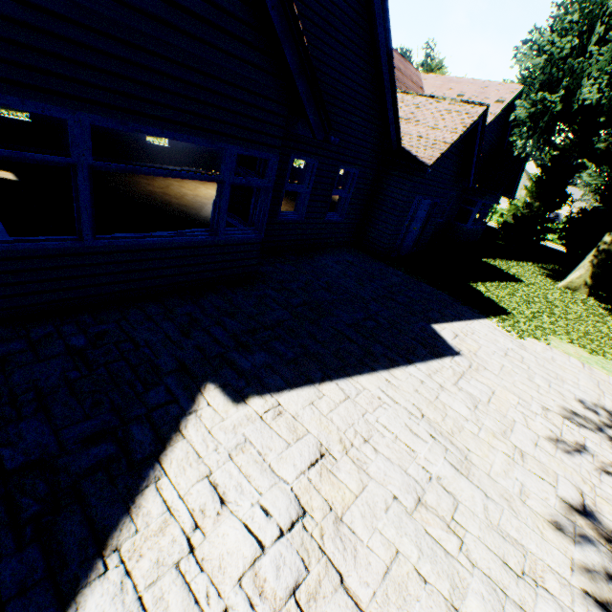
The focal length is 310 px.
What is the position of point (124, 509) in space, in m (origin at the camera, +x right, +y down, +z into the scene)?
(-1.49, 1.67, 2.51)

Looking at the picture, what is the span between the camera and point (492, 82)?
15.5 m

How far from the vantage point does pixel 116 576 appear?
7.07ft

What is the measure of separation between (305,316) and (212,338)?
1.94 metres

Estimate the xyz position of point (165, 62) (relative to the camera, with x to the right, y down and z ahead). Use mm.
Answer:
(-1723, -2993, 3764)

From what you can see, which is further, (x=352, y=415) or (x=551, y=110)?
(x=551, y=110)

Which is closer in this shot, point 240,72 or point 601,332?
point 240,72

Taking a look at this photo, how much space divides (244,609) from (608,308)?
17.8m

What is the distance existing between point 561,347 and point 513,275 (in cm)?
699

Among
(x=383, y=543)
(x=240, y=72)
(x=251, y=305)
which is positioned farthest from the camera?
(x=251, y=305)

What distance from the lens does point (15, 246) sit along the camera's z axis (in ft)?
11.8

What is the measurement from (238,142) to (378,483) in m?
5.21

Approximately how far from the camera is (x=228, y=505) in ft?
8.98

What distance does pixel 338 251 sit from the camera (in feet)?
34.0

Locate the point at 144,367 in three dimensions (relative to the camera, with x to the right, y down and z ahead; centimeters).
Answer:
(-203, 78, 385)

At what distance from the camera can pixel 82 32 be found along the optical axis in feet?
10.3

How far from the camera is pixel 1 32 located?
2785 millimetres

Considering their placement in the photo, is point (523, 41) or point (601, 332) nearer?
point (601, 332)

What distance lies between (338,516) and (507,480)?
7.81ft

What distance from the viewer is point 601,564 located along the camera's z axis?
10.4ft

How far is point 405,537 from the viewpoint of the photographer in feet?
9.49

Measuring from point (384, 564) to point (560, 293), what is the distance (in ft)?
51.3

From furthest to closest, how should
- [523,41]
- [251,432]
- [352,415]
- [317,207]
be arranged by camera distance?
[523,41]
[317,207]
[352,415]
[251,432]
